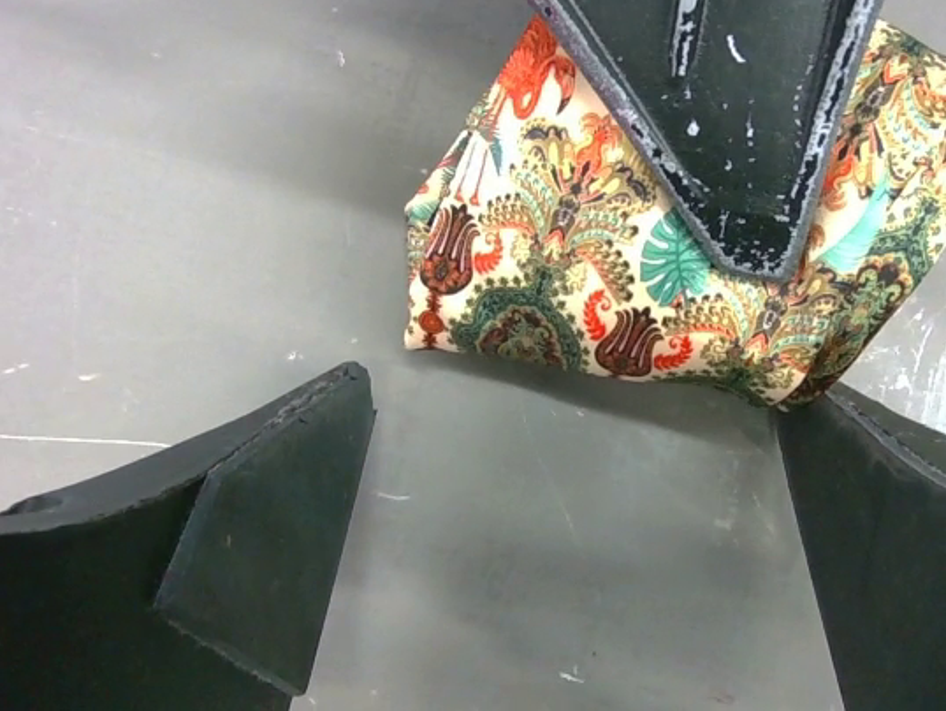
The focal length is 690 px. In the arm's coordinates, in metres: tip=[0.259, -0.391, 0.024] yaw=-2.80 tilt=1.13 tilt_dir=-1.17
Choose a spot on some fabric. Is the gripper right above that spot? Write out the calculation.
Fabric: pixel (553, 257)
Spot straight below the gripper: (569, 378)
Error right in the picture ~ 0.002 m
Error up in the picture ~ 0.015 m
Picture right, in the arm's axes = (cos(yaw), sin(yaw)) = (cos(-2.80), sin(-2.80)) = (-0.942, -0.335)
Picture up, in the arm's axes = (-sin(yaw), cos(yaw)) = (0.335, -0.942)
Move = error right * picture right + error up * picture up = 0.002 * (-0.942, -0.335) + 0.015 * (0.335, -0.942) = (0.003, -0.015) m
Target = tip + move = (0.259, -0.391) + (0.003, -0.015) = (0.262, -0.406) m
Distance to move = sqrt(0.003**2 + (-0.015)**2) = 0.015 m
Lined up (within 0.02 m)? 0.015 < 0.02, so yes
